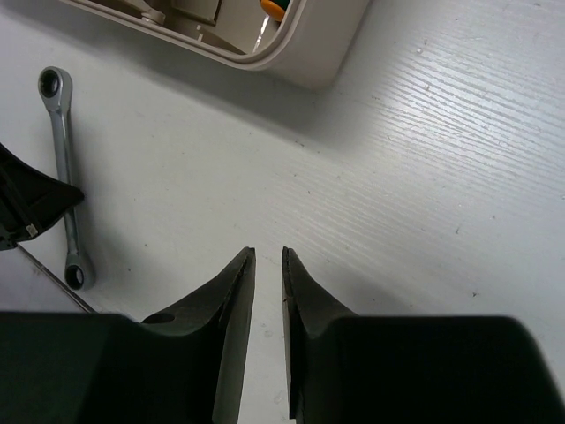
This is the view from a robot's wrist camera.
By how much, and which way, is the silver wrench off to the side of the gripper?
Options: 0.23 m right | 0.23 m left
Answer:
0.23 m left
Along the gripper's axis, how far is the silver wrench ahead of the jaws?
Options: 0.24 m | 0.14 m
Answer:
0.24 m
